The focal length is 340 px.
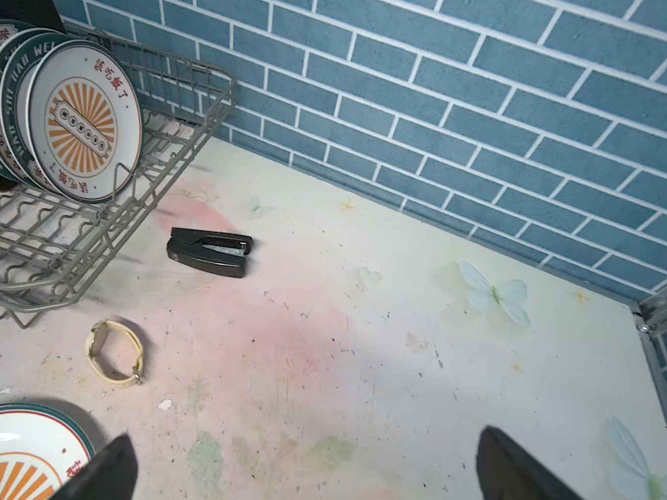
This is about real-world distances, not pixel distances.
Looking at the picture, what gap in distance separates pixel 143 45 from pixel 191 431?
1.935 ft

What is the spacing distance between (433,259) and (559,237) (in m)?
0.201

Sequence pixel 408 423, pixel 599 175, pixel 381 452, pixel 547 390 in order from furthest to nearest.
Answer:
pixel 599 175 → pixel 547 390 → pixel 408 423 → pixel 381 452

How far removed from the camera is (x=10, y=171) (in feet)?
1.197

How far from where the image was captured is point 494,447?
89 mm

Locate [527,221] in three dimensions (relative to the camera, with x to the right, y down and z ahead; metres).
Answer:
(0.301, -0.042, 0.580)

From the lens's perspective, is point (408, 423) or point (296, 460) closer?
point (296, 460)

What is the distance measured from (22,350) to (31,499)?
0.439 ft

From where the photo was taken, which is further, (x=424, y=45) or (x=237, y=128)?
(x=237, y=128)

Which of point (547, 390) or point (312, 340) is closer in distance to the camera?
point (312, 340)

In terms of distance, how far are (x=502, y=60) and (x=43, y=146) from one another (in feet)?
1.848

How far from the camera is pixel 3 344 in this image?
0.317 metres

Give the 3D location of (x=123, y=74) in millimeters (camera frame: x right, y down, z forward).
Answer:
(-290, -225, 445)

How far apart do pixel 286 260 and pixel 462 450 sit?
286 millimetres

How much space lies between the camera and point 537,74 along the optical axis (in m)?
0.460

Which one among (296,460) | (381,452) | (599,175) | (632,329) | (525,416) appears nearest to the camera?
(296,460)

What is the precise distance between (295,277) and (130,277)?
0.207 meters

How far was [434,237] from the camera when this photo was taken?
0.583 metres

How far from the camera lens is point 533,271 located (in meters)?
0.590

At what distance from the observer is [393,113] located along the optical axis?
21.42 inches

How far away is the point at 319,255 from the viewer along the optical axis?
19.62 inches

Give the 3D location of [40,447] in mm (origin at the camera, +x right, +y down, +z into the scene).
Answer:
(-252, 158, 271)

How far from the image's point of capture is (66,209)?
0.424 metres
